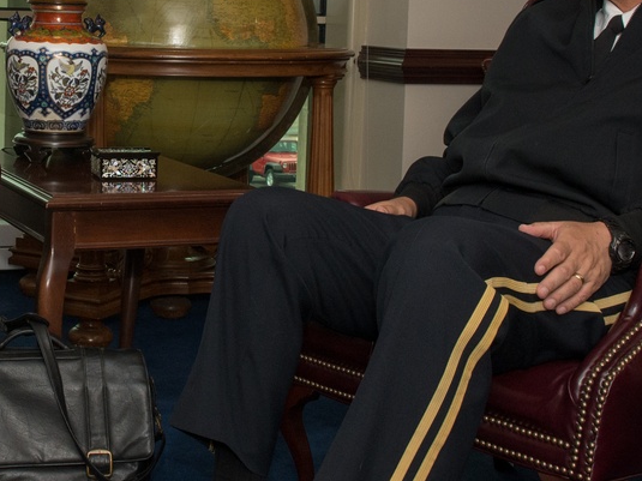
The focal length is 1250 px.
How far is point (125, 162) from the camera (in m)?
3.396
